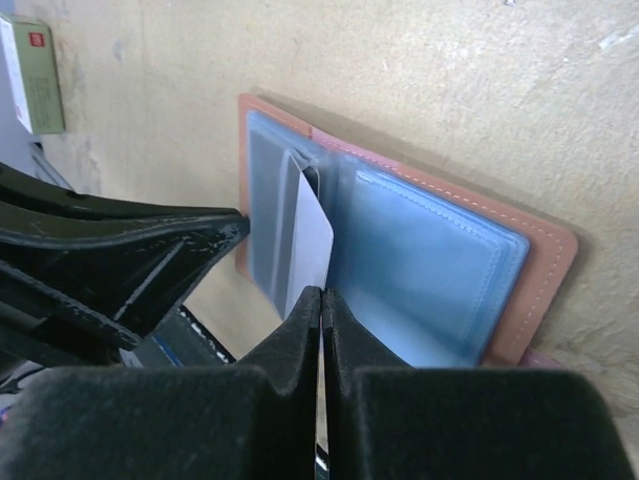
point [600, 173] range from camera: 4.1 inches.
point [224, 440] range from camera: 1.2 inches.
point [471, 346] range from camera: 5.4 inches.
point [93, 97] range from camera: 14.9 inches.
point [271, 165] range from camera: 7.4 inches.
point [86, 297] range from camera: 7.1 inches.
